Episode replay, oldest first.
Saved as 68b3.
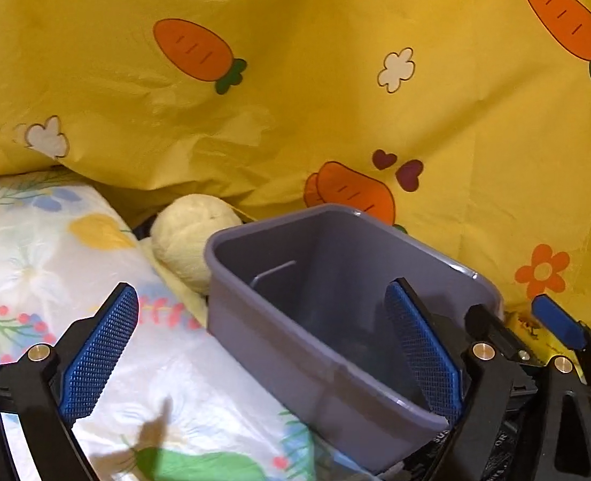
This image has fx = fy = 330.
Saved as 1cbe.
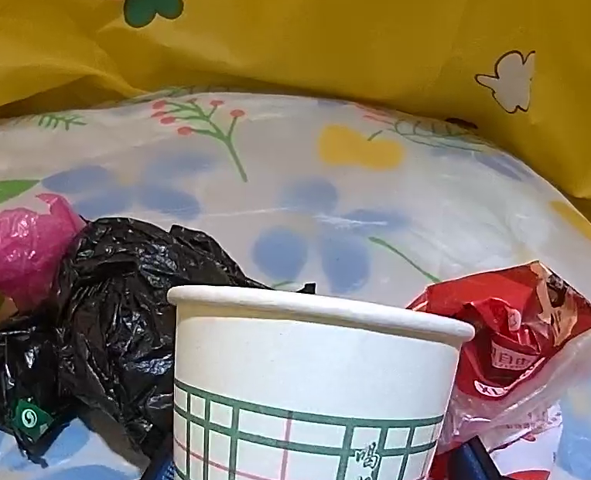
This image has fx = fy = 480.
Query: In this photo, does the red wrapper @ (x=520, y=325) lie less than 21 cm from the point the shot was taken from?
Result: Yes
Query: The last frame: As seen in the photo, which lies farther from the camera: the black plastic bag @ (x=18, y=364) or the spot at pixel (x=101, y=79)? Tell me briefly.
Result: The spot at pixel (x=101, y=79) is further away.
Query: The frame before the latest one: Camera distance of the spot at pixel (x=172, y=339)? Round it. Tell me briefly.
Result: I'd say 24 cm.
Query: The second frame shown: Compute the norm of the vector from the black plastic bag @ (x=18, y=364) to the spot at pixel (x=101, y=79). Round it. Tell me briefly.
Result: Estimated: 30 cm.
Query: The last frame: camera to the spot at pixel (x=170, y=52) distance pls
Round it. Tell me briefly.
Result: It's about 37 cm away.
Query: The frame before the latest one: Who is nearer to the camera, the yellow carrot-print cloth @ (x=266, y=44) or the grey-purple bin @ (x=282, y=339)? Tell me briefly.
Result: The grey-purple bin is closest.
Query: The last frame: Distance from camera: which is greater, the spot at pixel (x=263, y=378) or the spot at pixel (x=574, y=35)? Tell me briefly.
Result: The spot at pixel (x=574, y=35).
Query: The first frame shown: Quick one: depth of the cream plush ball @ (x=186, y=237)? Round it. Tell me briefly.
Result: Close to 39 cm.
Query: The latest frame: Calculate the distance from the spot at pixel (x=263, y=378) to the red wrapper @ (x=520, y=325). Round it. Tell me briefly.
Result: Looks like 7 cm.
